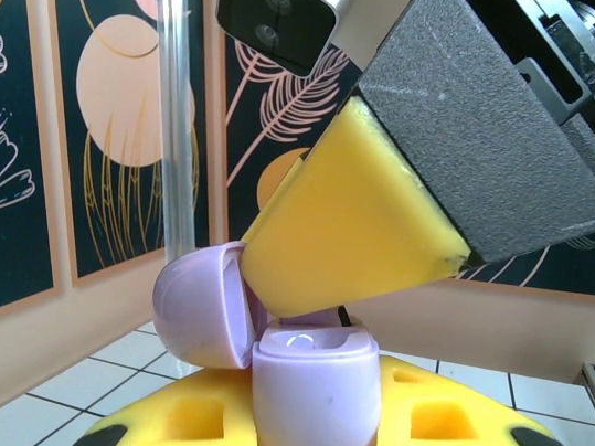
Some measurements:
Tell me the distance from the viewpoint to the lilac charging case near 315,393. A rough figure will do.
Around 59 mm
Looking at this photo, what's the depth of pixel 191,384? A rough figure will do.
Around 74 mm
What is the depth value of pixel 158,436? A rough figure will do.
Around 61 mm
Which is nearer in depth, pixel 374,191 or pixel 303,31?
Pixel 374,191
What distance is pixel 101,400 from the camera at? A rough figure will do.
Around 563 mm
